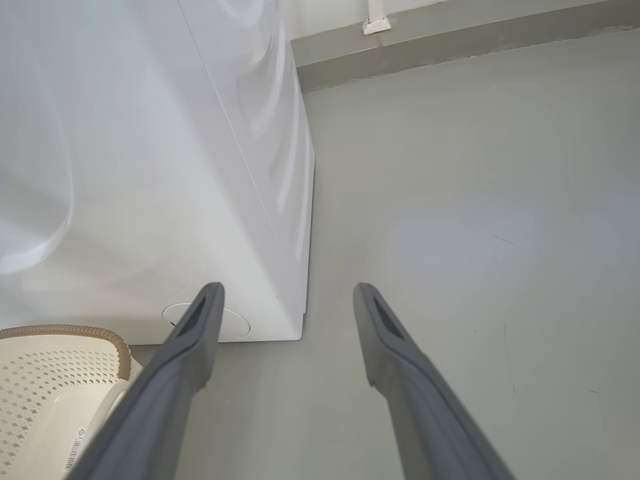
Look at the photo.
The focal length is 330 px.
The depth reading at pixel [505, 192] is 530 mm.
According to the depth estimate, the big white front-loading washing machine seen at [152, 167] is 210 mm from the camera.
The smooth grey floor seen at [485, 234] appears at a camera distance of 491 mm.
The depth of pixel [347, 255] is 514 mm.
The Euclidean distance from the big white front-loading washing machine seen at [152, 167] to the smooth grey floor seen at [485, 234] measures 446 mm.
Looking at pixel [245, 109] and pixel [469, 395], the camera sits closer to pixel [245, 109].
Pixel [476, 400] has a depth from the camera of 364 mm.
